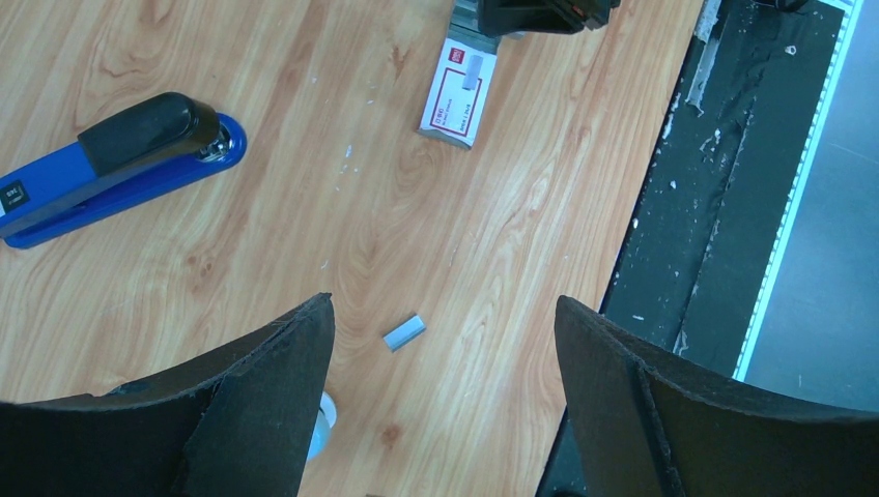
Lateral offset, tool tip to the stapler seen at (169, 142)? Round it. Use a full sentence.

The horizontal offset in the image from the tool tip to the stapler seen at (169, 142) is 0.15 m to the left.

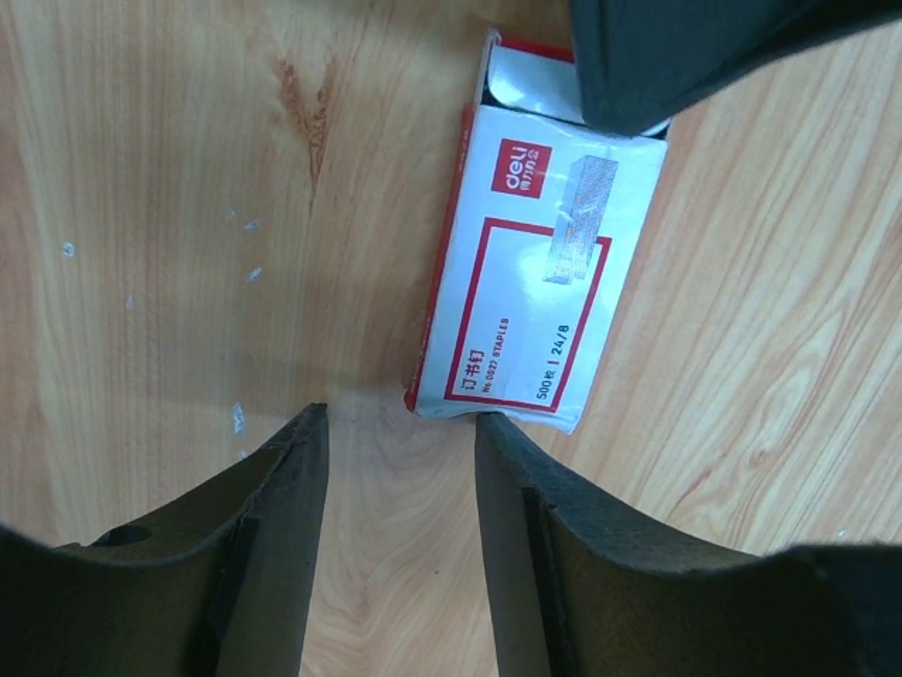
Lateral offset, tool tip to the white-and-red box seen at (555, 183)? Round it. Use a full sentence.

The horizontal offset in the image from the tool tip to the white-and-red box seen at (555, 183) is 0.03 m to the right.

